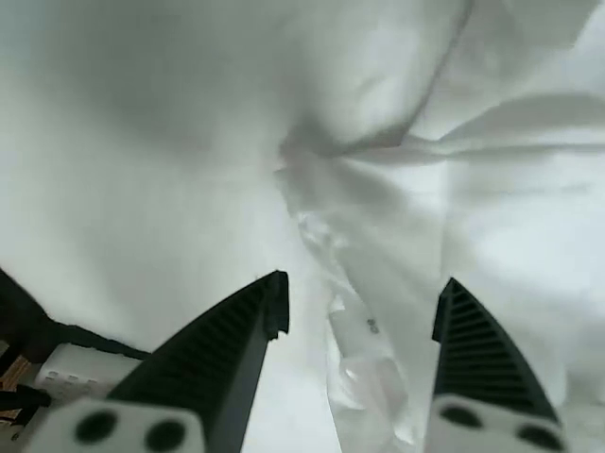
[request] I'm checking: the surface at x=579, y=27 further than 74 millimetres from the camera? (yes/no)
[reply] Yes
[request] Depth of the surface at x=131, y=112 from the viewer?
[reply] 144 millimetres or so.
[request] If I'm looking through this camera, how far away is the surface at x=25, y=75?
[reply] I'd estimate 142 millimetres.
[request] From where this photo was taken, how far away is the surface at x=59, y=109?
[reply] Somewhere near 148 millimetres.
